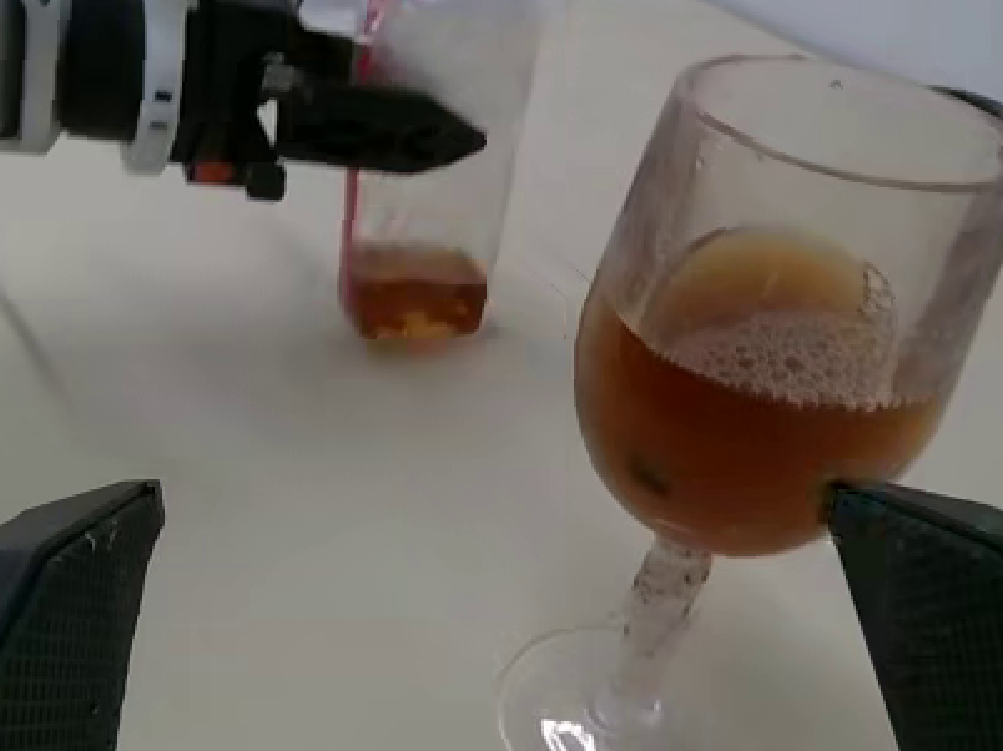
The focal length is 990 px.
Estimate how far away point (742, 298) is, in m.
0.168
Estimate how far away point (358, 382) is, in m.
0.388
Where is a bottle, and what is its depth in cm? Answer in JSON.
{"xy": [452, 21], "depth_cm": 32.3}
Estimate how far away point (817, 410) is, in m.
0.167
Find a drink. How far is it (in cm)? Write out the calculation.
Location: (737, 395)
Opposite edges: (592, 457), (894, 333)
Size in pixels = sqrt((894 - 592)^2 + (457 - 333)^2) = 326 px
Real size ≈ 6.1 cm
Distance from the camera = focal length * real size / size in pixels = 990 * 6.1 / 326 = 18.5 cm
